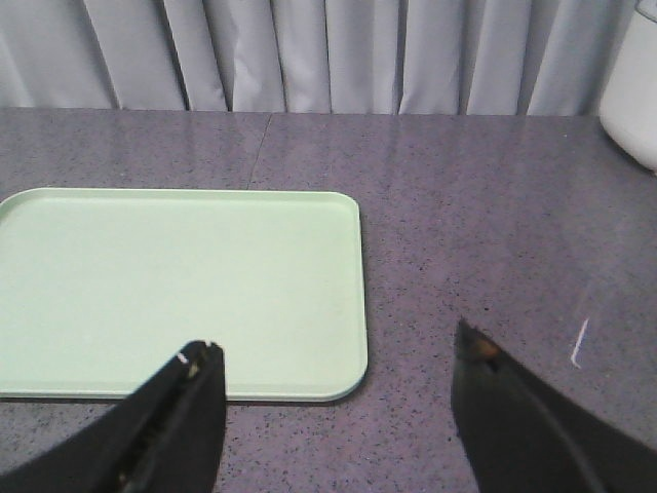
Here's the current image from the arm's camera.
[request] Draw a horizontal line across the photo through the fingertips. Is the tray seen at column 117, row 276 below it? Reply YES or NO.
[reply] NO.
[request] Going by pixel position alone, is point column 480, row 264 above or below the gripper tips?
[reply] Point column 480, row 264 appears above the gripper tips in the image.
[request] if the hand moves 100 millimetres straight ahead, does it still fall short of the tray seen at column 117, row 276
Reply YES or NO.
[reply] YES.
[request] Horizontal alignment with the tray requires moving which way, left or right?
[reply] That's left.
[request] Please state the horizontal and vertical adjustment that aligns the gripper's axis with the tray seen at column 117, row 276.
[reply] Shift 192 millimetres left and 125 millimetres down.
